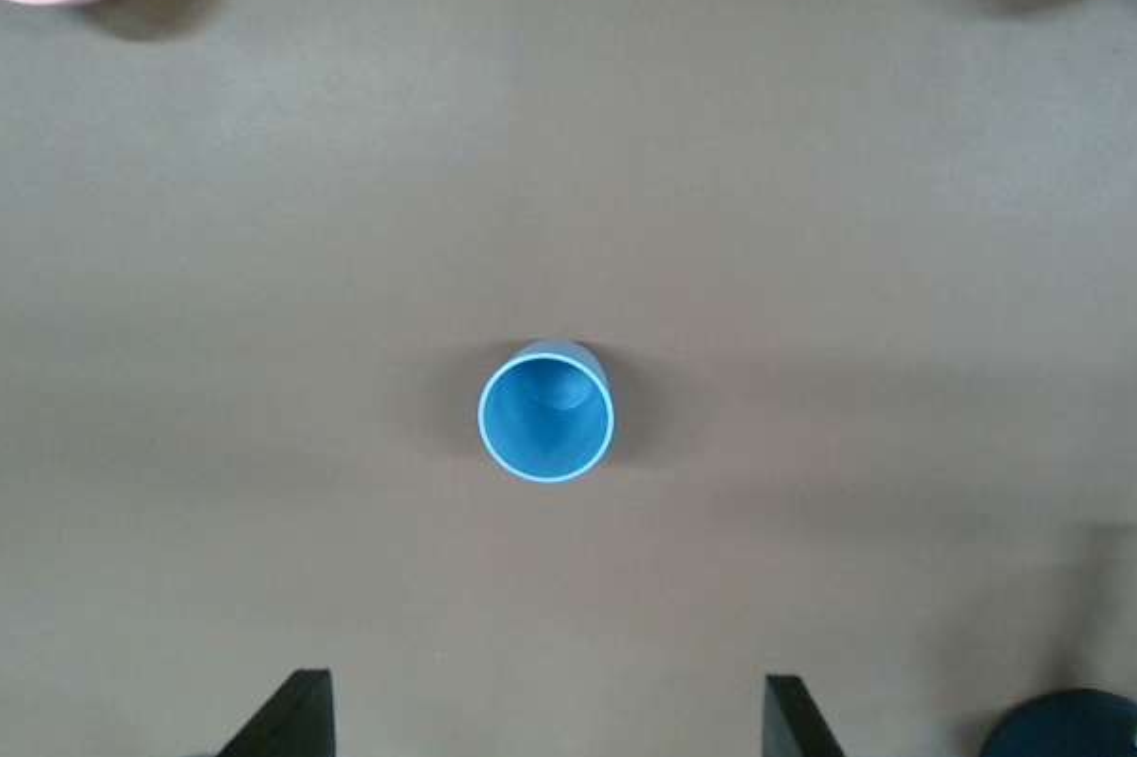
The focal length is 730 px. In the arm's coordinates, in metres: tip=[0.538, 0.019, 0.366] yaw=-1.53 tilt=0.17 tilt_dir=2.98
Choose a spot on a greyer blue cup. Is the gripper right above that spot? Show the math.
Greyer blue cup: pixel (546, 412)
Spot straight below the gripper: (600, 365)
Error right in the picture ≈ -0.038 m
Error up in the picture ≈ -0.031 m
Picture right, in the arm's axes = (cos(yaw), sin(yaw)) = (cos(-1.53), sin(-1.53)) = (0.041, -0.999)
Picture up, in the arm's axes = (-sin(yaw), cos(yaw)) = (0.999, 0.041)
Move = error right × picture right + error up × picture up = -0.038 × (0.041, -0.999) + (-0.031) × (0.999, 0.041) = (-0.033, 0.037) m
Goal = tip + move = (0.538, 0.019) + (-0.033, 0.037) = (0.505, 0.056) m
Length of the move = √((-0.033)² + 0.037²) = 0.050 m
Lined up (within 0.02 m)? 0.050 ≥ 0.02, so no
